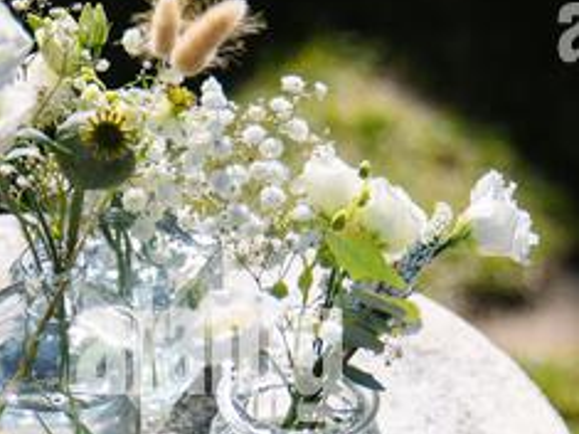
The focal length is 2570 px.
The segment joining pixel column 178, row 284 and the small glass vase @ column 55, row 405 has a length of 0.14 m.
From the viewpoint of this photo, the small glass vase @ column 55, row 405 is 1.28 m away.
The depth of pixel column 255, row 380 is 1.28 m.
